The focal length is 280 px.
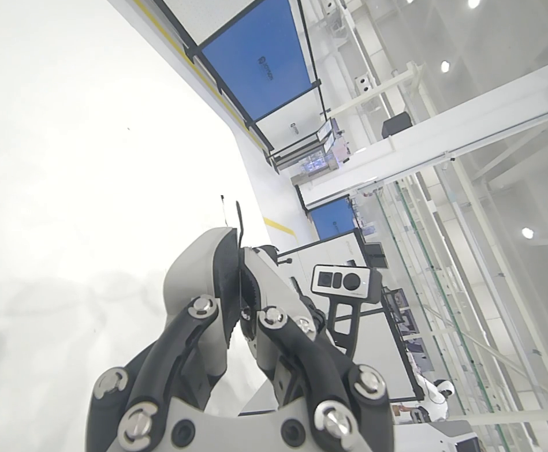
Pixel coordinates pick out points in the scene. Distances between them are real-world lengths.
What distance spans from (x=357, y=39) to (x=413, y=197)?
8.673 feet

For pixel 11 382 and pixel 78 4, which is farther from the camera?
pixel 78 4

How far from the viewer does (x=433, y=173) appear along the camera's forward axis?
4.498m

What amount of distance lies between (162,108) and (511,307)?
194.26 inches

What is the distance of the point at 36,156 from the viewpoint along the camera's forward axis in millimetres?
182

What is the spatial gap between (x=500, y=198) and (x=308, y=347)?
4787 mm

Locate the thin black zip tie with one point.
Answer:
[239,217]

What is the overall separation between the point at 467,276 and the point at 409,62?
3.359 m

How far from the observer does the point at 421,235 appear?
190.64 inches

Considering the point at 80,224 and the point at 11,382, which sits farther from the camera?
the point at 80,224

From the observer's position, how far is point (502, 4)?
2.920 m

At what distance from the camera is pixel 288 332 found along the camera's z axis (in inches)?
3.15

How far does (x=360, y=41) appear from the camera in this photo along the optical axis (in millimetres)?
4508

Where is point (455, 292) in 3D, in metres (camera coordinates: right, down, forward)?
(2.892, 1.093, 4.550)

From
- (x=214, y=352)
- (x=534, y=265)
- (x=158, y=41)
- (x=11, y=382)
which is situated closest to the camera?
(x=214, y=352)

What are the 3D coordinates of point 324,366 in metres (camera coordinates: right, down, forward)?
(0.014, 0.040, 0.074)

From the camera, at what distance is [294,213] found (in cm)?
419.5

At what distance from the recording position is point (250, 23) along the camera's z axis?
7.428ft
